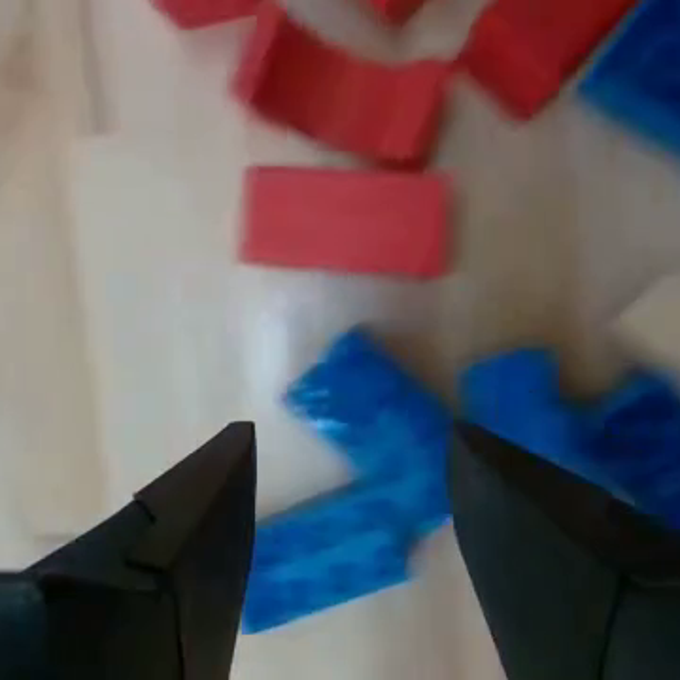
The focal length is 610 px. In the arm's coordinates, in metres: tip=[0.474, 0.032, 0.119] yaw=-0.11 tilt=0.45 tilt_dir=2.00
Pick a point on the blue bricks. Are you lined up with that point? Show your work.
Blue bricks: at (386, 471)
Going straight down, the gripper lands at: (393, 415)
Offset right in the picture ≈ -0.002 m
Offset up in the picture ≈ -0.018 m
Picture right, in the arm's axes = (cos(yaw), sin(yaw)) = (cos(-0.11), sin(-0.11)) = (0.994, -0.110)
Picture up, in the arm's axes = (-sin(yaw), cos(yaw)) = (0.110, 0.994)
Move = offset right · picture right + offset up · picture up = -0.002 · (0.994, -0.110) + (-0.018) · (0.110, 0.994) = (-0.004, -0.018) m
Target = tip + move = (0.474, 0.032) + (-0.004, -0.018) = (0.470, 0.014) m
Distance to move = √((-0.004)² + (-0.018)²) = 0.018 m
Lined up (within 0.02 m)? 0.018 < 0.02, so yes
